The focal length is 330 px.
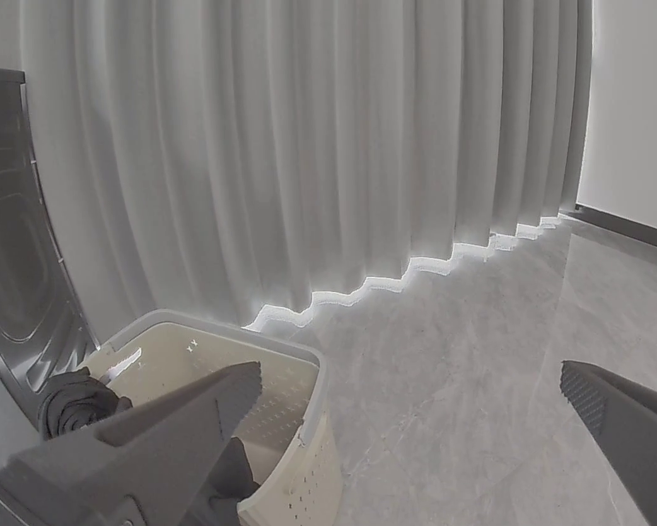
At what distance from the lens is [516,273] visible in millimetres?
1186

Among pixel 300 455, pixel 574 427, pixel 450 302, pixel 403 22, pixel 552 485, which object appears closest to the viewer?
pixel 300 455

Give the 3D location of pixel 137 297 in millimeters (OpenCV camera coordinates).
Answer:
(-574, 117, 964)

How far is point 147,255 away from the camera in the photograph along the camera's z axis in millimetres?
872

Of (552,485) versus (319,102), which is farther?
(319,102)

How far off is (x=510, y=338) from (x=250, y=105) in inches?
39.71

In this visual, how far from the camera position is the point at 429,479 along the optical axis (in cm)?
59.1

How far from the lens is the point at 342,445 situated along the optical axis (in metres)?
0.700

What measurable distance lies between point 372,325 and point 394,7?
3.271 ft

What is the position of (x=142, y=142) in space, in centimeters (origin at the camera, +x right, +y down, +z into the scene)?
(-49.6, -28.7, 78.4)

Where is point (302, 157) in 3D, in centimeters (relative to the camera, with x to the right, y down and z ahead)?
(-8.2, -30.3, 94.1)

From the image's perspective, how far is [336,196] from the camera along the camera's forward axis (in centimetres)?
102.2

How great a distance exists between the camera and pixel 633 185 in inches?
45.92

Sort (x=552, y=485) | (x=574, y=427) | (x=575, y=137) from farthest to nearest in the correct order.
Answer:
(x=575, y=137)
(x=574, y=427)
(x=552, y=485)

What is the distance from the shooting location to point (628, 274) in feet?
3.307

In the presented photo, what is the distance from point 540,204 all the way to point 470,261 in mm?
519

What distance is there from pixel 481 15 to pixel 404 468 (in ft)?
4.621

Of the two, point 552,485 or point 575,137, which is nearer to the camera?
point 552,485

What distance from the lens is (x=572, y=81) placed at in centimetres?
115.8

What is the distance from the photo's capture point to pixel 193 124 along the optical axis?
0.794 m

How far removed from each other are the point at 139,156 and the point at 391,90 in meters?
0.741

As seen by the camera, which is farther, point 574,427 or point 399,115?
point 399,115

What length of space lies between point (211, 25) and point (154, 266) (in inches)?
25.36
